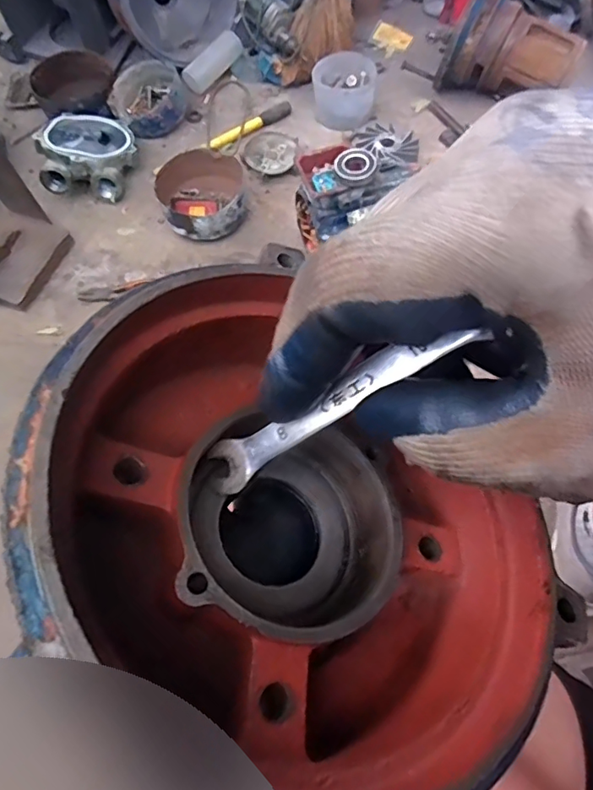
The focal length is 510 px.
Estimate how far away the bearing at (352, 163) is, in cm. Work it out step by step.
Endpoints: (333, 166), (377, 166)
Real size: about 7.2 cm
Size in the image = 377 - 333 = 44 px
Depth = focal length * real size / size in the image = 510 * 7.2 / 44 = 83.5 cm
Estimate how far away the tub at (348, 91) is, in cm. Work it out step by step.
Endpoints: (343, 51), (343, 131)
Real size: about 19.1 cm
Size in the image = 131 - 51 = 80 px
Depth = focal length * real size / size in the image = 510 * 19.1 / 80 = 121.8 cm
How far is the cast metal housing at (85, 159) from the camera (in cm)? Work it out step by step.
Endpoints: (36, 148), (138, 148)
Real size: about 23.1 cm
Size in the image = 138 - 36 = 102 px
Depth = focal length * real size / size in the image = 510 * 23.1 / 102 = 115.5 cm
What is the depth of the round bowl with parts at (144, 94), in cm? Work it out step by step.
Endpoints: (108, 99), (189, 99)
Real size: about 19.8 cm
Size in the image = 189 - 108 = 81 px
Depth = focal length * real size / size in the image = 510 * 19.8 / 81 = 124.7 cm
